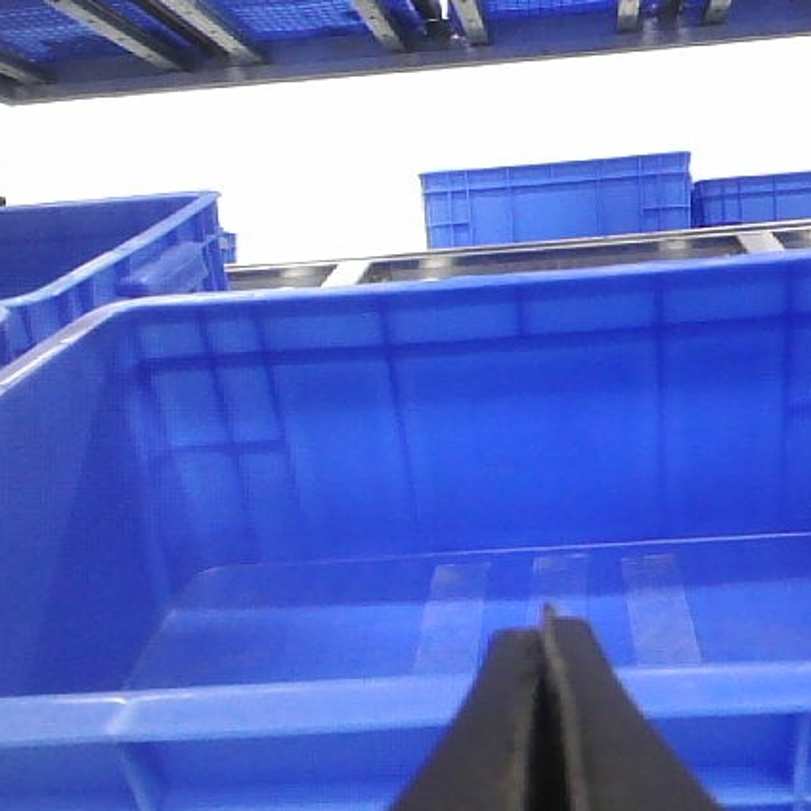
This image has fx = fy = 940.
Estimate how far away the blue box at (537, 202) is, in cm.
148.1
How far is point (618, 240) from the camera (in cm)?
115.0
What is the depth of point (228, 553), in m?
0.538
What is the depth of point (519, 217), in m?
1.498
